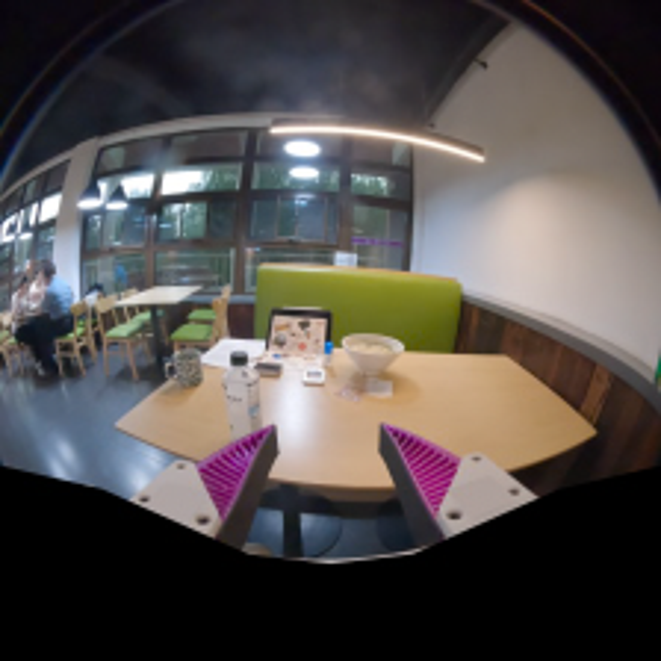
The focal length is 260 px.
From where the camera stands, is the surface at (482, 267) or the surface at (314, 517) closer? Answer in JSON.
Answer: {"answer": "surface at (314, 517)"}
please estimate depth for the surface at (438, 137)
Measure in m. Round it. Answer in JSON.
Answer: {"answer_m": 1.0}
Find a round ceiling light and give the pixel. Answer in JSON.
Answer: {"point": [299, 149]}
